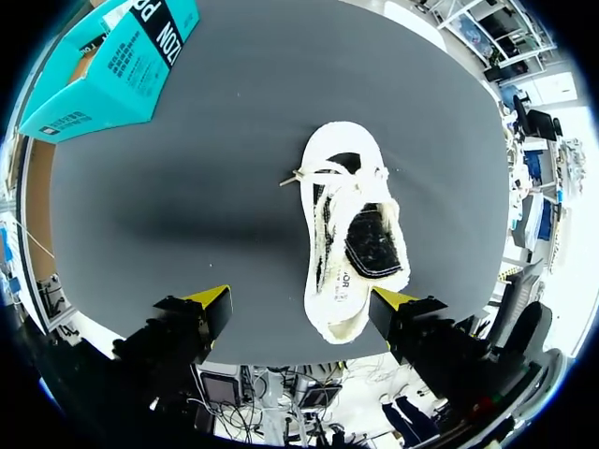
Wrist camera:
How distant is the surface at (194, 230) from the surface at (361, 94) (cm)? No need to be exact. 29 centimetres
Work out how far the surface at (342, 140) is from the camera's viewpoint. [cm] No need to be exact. 19 centimetres
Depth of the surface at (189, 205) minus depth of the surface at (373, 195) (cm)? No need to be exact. 6 centimetres
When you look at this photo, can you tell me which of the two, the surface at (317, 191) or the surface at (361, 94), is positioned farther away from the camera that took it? The surface at (361, 94)
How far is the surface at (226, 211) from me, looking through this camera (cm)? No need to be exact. 22 centimetres
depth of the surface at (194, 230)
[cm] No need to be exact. 21 centimetres
